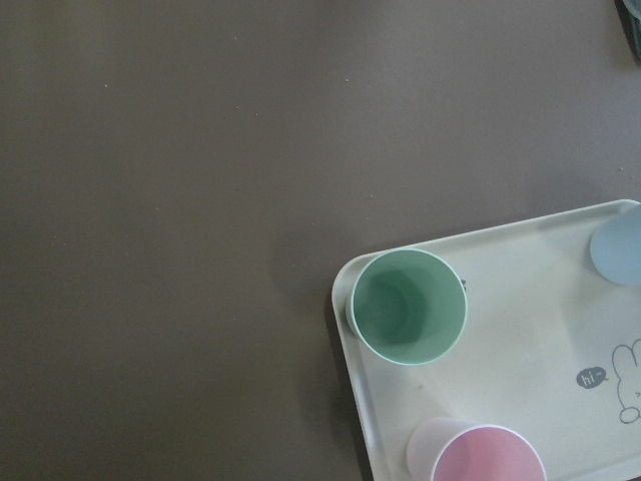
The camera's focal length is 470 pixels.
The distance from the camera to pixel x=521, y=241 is 40.7 centimetres.
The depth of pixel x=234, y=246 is 37.8 centimetres.
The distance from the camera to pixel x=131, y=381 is 35.1 centimetres.
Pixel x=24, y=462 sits 33.3 centimetres from the camera.
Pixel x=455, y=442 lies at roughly 36.5 centimetres from the camera.
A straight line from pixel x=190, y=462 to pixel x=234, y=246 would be 16.6 centimetres long.
